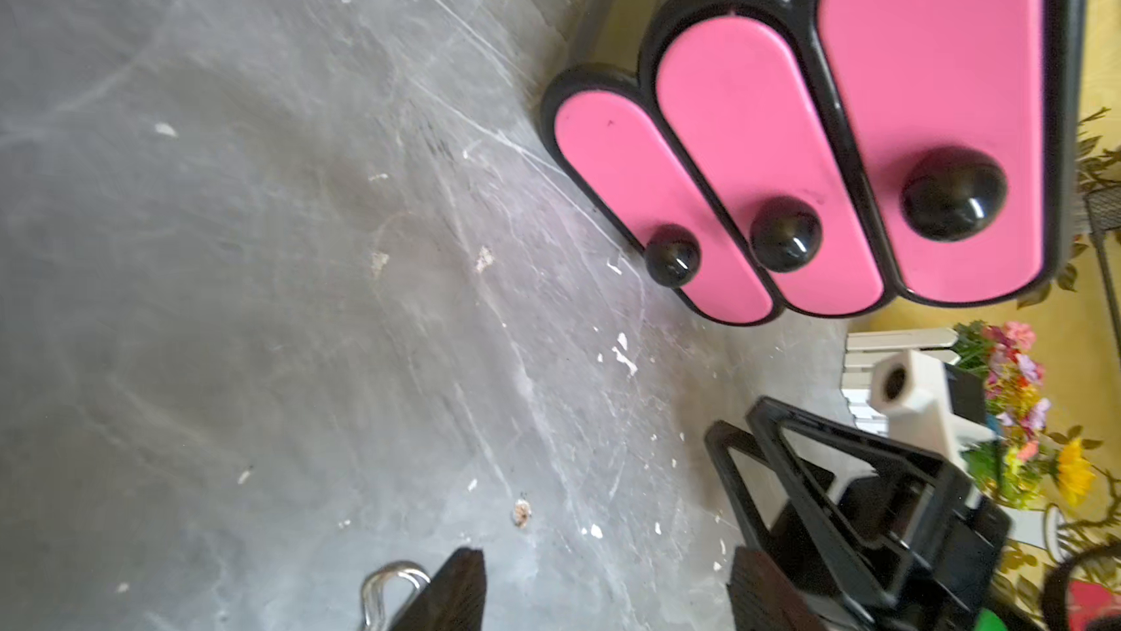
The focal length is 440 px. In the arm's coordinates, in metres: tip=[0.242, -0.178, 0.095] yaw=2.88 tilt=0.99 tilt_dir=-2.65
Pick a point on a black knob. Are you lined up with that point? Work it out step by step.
Black knob: pixel (958, 184)
Going straight down, the gripper lands at: (409, 502)
Error right in the picture ≈ 0.110 m
Error up in the picture ≈ 0.100 m
Picture right, in the arm's axes = (cos(yaw), sin(yaw)) = (cos(2.88), sin(2.88)) = (-0.966, 0.259)
Picture up, in the arm's axes = (-sin(yaw), cos(yaw)) = (-0.259, -0.966)
Move = error right × picture right + error up × picture up = 0.110 × (-0.966, 0.259) + 0.100 × (-0.259, -0.966) = (-0.132, -0.068) m
Goal = tip + move = (0.242, -0.178) + (-0.132, -0.068) = (0.110, -0.246) m
Length of the move = √((-0.132)² + (-0.068)²) = 0.148 m
Lined up (within 0.02 m)? 0.148 ≥ 0.02, so no
